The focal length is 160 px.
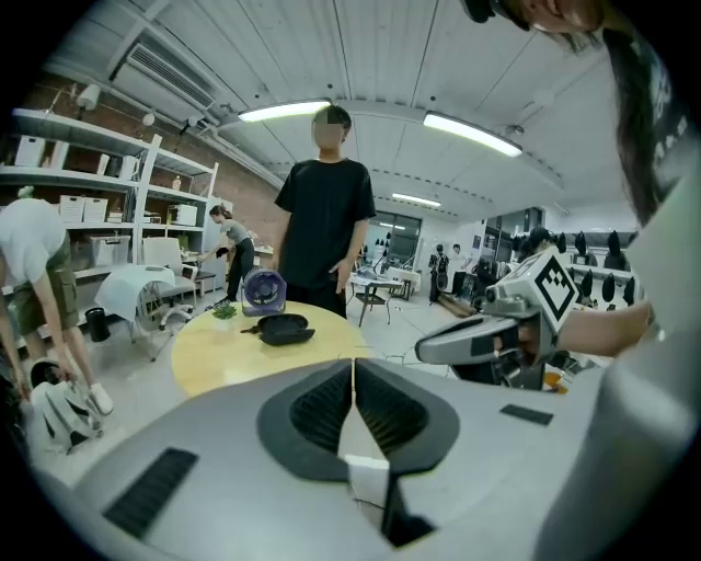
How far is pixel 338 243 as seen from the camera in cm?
83.2

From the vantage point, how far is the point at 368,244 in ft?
15.734

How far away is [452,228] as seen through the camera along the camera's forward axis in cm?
462.6

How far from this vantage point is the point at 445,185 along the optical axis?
3095mm

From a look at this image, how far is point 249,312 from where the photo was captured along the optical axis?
544 millimetres

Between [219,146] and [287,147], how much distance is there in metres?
1.298

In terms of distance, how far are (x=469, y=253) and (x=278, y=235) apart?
584.0cm

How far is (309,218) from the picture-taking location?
31.37 inches

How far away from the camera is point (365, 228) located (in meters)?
0.846

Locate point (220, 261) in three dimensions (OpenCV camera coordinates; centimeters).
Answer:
(-218.6, -28.7, 234.7)

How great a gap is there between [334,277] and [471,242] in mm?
5745

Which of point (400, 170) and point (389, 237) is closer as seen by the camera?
point (400, 170)

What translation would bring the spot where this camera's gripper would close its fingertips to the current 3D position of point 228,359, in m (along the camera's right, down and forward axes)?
(-0.304, 0.144, 0.211)

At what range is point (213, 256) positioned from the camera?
84.97 inches

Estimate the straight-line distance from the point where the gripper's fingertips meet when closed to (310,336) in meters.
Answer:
0.410

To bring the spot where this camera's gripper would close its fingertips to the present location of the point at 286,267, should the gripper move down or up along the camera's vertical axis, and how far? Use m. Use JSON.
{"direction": "up", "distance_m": 0.110}

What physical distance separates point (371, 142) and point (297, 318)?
3005mm

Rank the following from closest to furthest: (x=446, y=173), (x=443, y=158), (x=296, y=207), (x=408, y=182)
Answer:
(x=296, y=207)
(x=443, y=158)
(x=446, y=173)
(x=408, y=182)

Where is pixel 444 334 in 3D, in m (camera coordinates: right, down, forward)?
(0.108, 0.066, 0.171)

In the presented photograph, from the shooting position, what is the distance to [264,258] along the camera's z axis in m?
2.898

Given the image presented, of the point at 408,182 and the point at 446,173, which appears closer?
the point at 446,173

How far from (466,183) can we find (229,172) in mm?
4788

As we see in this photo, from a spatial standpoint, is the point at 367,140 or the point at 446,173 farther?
the point at 446,173

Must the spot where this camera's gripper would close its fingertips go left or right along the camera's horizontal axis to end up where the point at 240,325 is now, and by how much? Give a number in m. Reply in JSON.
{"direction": "left", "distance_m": 0.372}

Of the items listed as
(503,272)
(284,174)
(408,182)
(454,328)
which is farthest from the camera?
(503,272)

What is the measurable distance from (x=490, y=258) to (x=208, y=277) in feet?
25.606

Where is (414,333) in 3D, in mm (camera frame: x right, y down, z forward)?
(929, 810, 2260)
